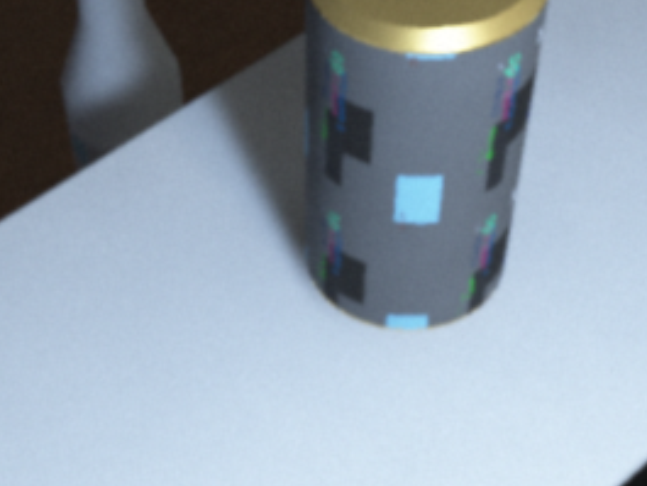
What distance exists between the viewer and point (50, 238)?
1.583 ft

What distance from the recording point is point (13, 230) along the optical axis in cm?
48.5

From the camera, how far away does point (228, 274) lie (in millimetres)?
472

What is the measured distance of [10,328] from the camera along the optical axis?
1.493 ft
